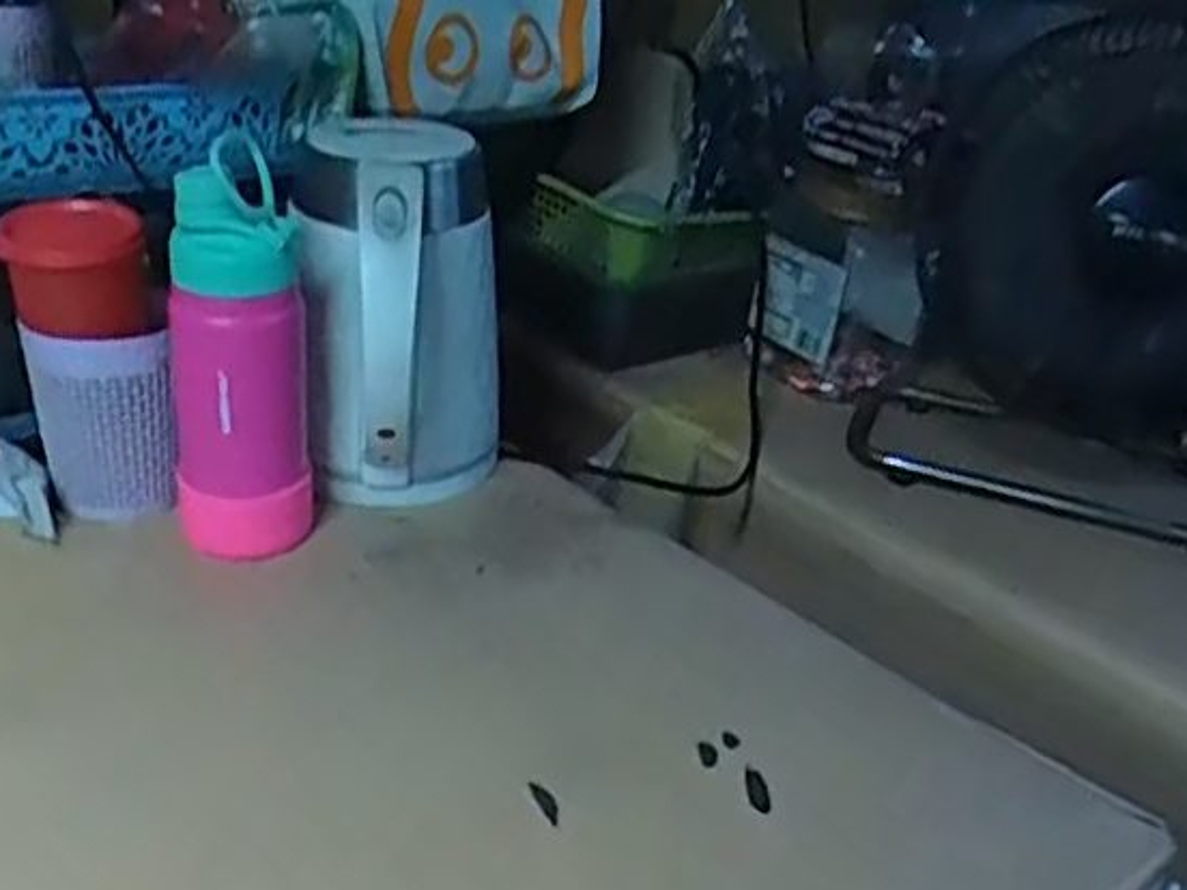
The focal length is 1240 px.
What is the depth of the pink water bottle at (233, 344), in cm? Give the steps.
Edge pixels: (228, 133), (249, 558)
Physical span: about 23.7 cm
Span in the image = sqrt((249 - 228)^2 + (558 - 133)^2) = 426 px
Depth = focal length * physical span / span in the image = 1240 * 23.7 / 426 = 69.0 cm
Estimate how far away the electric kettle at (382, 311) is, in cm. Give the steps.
Edge pixels: (382, 118), (417, 506)
Physical span: about 23.5 cm
Span in the image = sqrt((417 - 382)^2 + (506 - 118)^2) = 390 px
Depth = focal length * physical span / span in the image = 1240 * 23.5 / 390 = 74.7 cm
